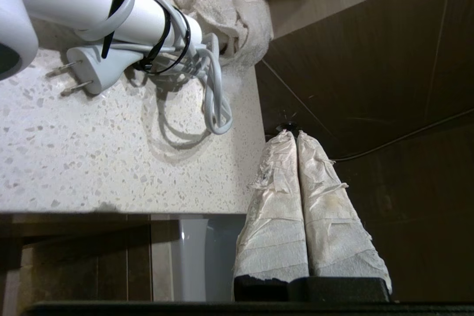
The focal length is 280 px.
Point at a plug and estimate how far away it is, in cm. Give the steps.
Position in the image: (98, 70)
Endpoints: (100, 44), (101, 92)
Size in pixels = √((101 - 100)² + (92 - 44)²) = 48 px
True size ≈ 2.9 cm
Distance = focal length · true size / size in pixels = 280 · 2.9 / 48 = 16.9 cm
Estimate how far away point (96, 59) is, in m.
0.171
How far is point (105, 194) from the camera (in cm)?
18.0
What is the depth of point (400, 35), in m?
0.496
